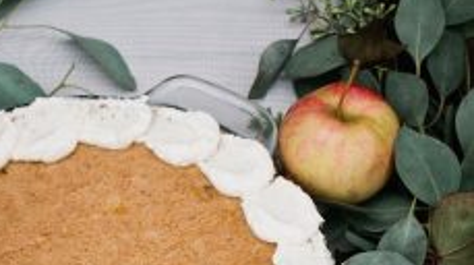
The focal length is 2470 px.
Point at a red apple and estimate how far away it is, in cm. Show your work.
Location: (340, 143)
Endpoints: (311, 193), (369, 90)
Apparent size = sqrt((369 - 311)^2 + (193 - 90)^2) = 118 px
Real size ≈ 7.1 cm
Distance from the camera = focal length * real size / apparent size = 2470 * 7.1 / 118 = 148.6 cm
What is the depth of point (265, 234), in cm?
147.6
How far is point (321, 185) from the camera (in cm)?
149.2
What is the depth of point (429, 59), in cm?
153.6
